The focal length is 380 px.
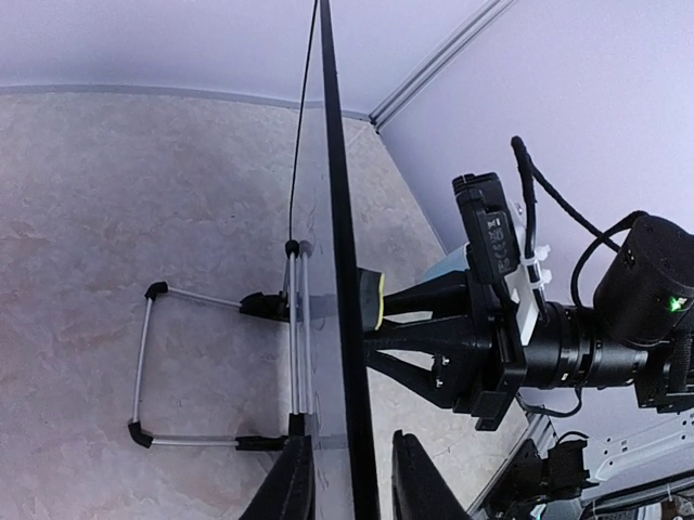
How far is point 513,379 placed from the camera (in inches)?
7.42

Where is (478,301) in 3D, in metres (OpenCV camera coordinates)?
(0.077, 0.024, 0.216)

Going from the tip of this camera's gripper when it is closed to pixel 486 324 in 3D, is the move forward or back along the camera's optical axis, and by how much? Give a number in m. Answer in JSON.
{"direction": "forward", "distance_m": 0.109}

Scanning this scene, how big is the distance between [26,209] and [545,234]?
0.79m

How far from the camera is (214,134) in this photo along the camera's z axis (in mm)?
496

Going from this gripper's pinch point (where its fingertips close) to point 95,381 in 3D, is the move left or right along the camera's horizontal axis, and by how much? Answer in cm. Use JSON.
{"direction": "left", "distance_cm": 21.8}

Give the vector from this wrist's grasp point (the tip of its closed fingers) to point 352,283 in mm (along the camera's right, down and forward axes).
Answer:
(0, -44, 11)

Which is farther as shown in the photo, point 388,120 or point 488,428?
point 388,120

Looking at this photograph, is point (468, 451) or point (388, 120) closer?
point (468, 451)

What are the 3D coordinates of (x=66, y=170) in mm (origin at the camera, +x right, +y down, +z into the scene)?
(-307, -98, 331)

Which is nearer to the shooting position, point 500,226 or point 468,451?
point 500,226

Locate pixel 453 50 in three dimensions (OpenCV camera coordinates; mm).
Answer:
(221, -441, 700)

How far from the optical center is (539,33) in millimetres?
583

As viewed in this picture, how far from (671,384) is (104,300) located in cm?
46.3

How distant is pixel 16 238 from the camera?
269 millimetres

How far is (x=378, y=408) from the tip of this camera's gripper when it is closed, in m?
0.38

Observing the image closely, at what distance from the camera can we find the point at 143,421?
280 millimetres

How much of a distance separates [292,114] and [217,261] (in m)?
0.35

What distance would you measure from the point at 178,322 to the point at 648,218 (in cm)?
39.2

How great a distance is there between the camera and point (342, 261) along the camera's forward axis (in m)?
0.11

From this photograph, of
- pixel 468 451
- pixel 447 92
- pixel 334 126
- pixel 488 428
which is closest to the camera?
pixel 334 126

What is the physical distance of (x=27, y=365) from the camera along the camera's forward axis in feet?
0.77

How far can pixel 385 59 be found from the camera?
68.4 centimetres

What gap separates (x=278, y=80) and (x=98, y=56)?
1.025ft

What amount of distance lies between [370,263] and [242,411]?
0.30m

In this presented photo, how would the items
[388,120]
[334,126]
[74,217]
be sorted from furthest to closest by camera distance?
1. [388,120]
2. [74,217]
3. [334,126]

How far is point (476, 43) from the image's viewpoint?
26.66 inches
